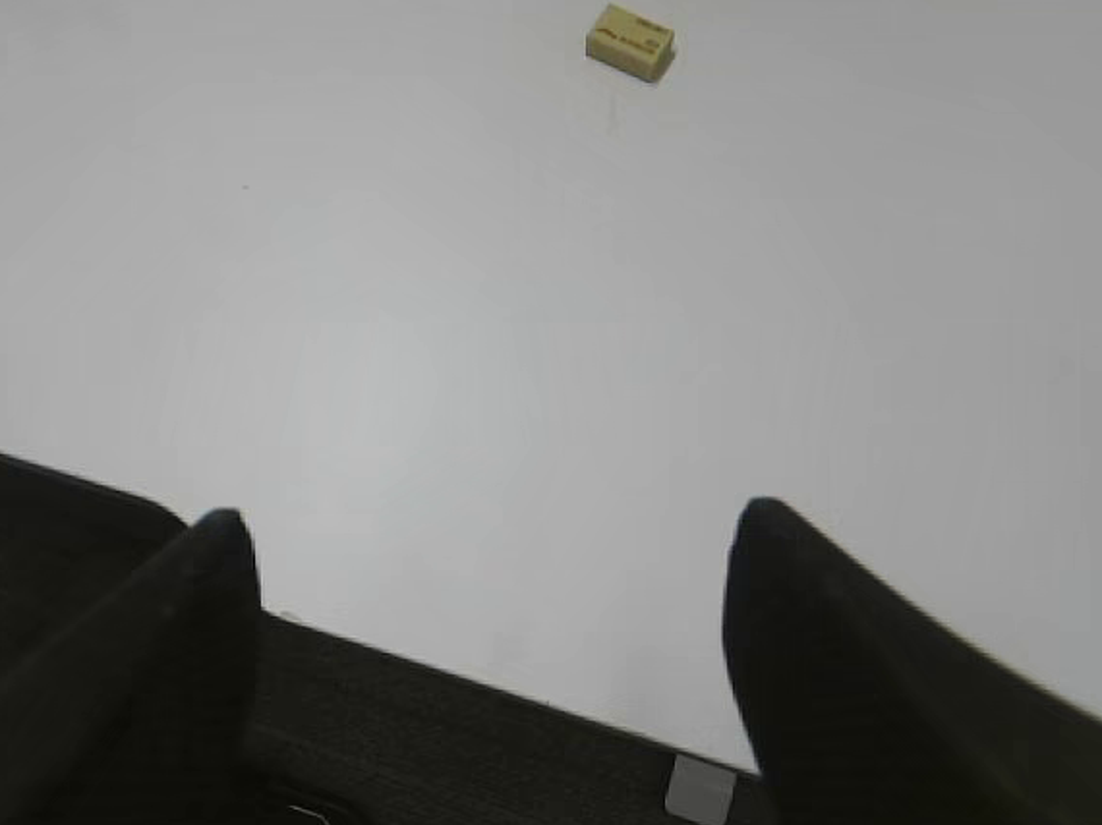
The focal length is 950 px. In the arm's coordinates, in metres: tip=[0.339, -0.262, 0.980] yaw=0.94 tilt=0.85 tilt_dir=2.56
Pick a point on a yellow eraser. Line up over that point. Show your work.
Yellow eraser: pixel (638, 47)
Going straight down, the gripper lands at: (520, 711)
Offset right in the picture: about 0.055 m
Offset up in the picture: about 0.258 m
Picture right, in the arm's axes = (cos(yaw), sin(yaw)) = (cos(0.94), sin(0.94)) = (0.590, 0.808)
Picture up, in the arm's axes = (-sin(yaw), cos(yaw)) = (-0.808, 0.590)
Move = offset right * picture right + offset up * picture up = 0.055 * (0.590, 0.808) + 0.258 * (-0.808, 0.590) = (-0.176, 0.197) m
Target = tip + move = (0.339, -0.262) + (-0.176, 0.197) = (0.163, -0.065) m
Length of the move = sqrt((-0.176)^2 + 0.197^2) = 0.264 m
Already lined up (within 0.02 m)? 0.264 >= 0.02, so no
